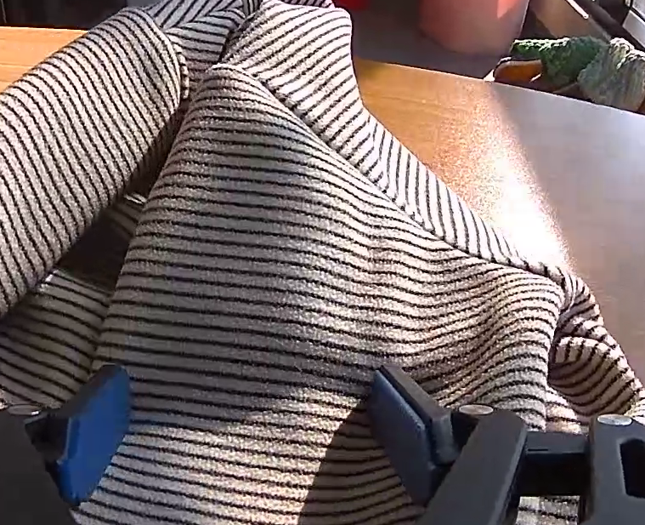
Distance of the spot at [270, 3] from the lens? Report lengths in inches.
Around 8.8 in

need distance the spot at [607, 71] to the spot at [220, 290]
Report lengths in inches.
Around 55.3 in

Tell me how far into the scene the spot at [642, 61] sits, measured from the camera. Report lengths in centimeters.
Around 122.7 cm

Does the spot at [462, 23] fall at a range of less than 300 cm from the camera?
Yes

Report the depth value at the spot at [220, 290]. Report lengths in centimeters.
Around 15.3 cm

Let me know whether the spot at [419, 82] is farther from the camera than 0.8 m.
No

